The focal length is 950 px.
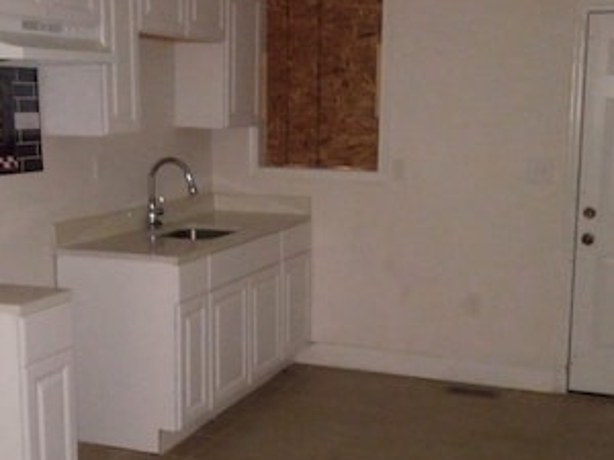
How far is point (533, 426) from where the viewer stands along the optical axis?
184 inches

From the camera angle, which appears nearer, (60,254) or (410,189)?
(60,254)

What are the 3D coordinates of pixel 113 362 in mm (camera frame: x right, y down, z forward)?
(-865, 595, 4207)

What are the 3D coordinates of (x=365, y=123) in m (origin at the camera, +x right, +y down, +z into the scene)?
(0.33, -0.61, 5.48)

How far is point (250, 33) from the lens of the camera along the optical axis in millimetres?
5373

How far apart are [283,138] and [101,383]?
2.05 m

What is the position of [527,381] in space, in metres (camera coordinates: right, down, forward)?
(1.23, 0.85, 5.27)

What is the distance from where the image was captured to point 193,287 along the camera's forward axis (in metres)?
4.21

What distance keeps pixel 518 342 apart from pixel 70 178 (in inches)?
102

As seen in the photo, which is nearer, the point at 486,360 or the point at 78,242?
the point at 78,242

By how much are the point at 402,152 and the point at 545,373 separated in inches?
57.7

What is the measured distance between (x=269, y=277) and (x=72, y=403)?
6.03 ft

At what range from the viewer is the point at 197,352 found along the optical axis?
4.28 metres

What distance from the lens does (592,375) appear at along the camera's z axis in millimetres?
5181

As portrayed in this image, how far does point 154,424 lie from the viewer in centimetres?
415

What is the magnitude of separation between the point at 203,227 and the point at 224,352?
33.4 inches

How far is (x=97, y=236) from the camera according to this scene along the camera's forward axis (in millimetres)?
4536

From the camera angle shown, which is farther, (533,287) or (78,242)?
(533,287)

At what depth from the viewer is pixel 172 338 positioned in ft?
13.4

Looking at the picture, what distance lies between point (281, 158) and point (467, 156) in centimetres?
113

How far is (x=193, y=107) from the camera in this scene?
517cm
